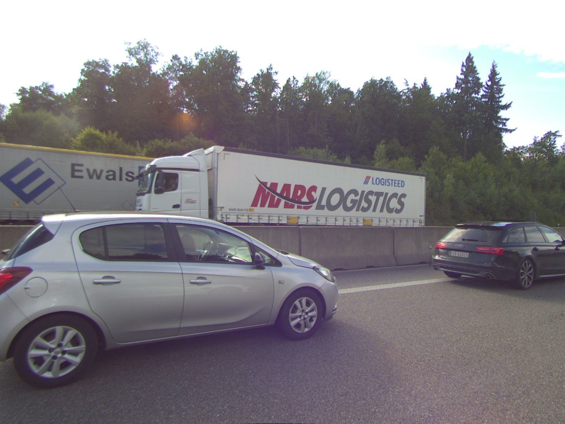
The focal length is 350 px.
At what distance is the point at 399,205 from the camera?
67.8 feet

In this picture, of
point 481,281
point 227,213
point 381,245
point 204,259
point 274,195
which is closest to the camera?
point 204,259

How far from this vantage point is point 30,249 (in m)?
2.96

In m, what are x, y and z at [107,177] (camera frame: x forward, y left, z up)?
(16.61, 8.38, 1.59)

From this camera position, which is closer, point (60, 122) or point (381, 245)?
point (381, 245)

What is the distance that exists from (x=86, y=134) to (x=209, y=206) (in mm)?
28847

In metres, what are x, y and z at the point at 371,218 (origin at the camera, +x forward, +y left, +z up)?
(19.37, -4.94, -0.32)

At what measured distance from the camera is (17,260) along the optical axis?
2.92 metres

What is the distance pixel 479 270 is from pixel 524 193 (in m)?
62.8

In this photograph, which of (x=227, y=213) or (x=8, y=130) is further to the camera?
(x=8, y=130)

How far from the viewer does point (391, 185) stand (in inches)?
796

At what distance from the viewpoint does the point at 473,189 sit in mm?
51270

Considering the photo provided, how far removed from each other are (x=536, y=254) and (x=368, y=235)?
13.4 feet

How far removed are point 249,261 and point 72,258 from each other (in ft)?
5.69

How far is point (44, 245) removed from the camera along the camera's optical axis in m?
3.00

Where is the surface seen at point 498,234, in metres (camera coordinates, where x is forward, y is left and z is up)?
(7.39, -4.57, -0.47)

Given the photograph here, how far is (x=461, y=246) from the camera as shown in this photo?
7.80 m

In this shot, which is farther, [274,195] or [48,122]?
[48,122]

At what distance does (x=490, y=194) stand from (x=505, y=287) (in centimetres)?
5123

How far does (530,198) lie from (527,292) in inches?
2516

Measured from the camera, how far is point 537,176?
73631 millimetres

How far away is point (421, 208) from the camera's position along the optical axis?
70.9 ft

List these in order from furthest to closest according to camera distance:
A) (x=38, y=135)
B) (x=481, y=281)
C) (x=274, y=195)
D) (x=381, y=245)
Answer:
(x=38, y=135) > (x=274, y=195) > (x=381, y=245) > (x=481, y=281)
